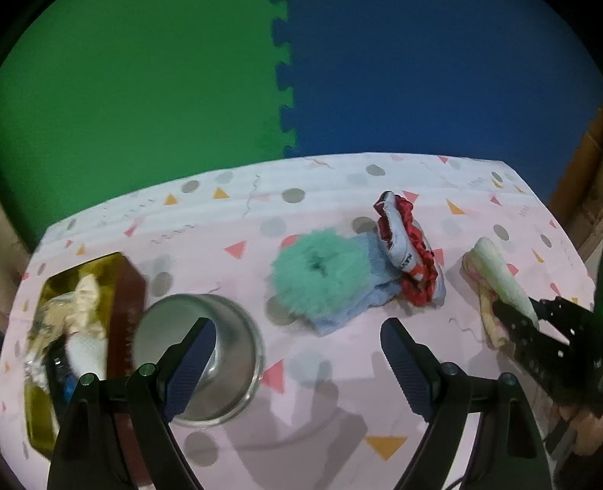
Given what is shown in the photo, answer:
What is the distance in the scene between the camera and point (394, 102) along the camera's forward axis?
0.33 metres

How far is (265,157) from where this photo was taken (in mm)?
383

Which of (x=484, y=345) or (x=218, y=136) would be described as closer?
(x=484, y=345)

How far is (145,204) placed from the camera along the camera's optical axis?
12.89 inches

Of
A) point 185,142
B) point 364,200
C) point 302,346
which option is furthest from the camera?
point 185,142

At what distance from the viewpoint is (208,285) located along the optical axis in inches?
9.00

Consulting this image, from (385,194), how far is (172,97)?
337 millimetres

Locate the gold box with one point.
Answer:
[43,379]

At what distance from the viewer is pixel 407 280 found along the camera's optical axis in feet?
0.60

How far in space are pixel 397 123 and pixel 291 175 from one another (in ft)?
0.71

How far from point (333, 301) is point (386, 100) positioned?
1.139 feet

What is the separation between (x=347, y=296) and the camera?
0.582 ft

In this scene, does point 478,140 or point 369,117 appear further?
point 478,140

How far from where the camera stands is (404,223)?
0.710ft

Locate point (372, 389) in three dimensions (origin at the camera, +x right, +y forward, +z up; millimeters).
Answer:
(57, 157, -114)

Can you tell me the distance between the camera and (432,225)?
0.898ft

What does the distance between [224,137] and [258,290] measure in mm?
263

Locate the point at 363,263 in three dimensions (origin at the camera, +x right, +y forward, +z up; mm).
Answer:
(48, 177, -14)
